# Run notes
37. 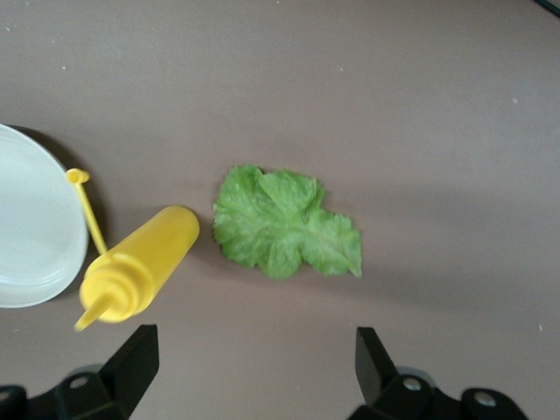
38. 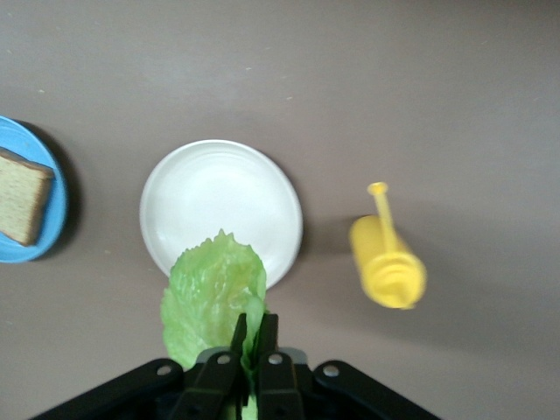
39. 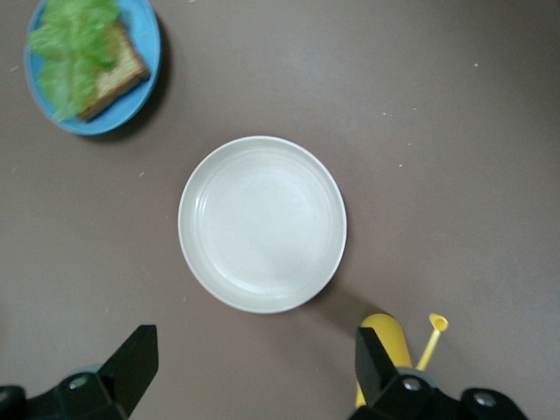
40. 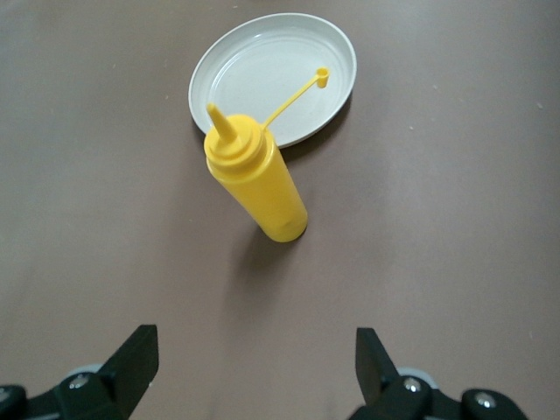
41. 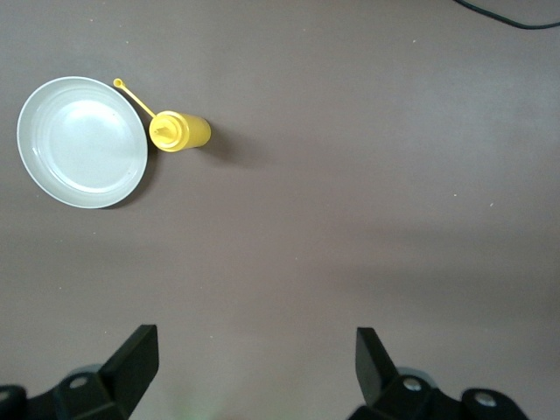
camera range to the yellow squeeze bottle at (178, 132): 39.2 centimetres
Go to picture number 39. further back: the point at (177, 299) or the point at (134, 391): The point at (177, 299)
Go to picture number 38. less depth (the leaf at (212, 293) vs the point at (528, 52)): The leaf at (212, 293)
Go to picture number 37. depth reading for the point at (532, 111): 31.9 centimetres
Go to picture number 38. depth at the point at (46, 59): 42.3 centimetres
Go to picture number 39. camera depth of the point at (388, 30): 35.7 centimetres
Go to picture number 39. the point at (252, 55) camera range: 39.4 centimetres
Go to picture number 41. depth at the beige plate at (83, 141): 53.2 centimetres
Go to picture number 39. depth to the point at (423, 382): 10.3 centimetres
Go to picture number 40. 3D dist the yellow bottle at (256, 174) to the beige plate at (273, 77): 24.0 centimetres
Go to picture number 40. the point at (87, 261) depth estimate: 37.4 centimetres
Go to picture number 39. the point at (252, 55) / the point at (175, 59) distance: 10.1 centimetres
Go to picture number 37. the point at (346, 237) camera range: 34.7 centimetres
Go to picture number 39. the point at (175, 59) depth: 41.8 centimetres
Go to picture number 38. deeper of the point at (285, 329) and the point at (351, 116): The point at (285, 329)
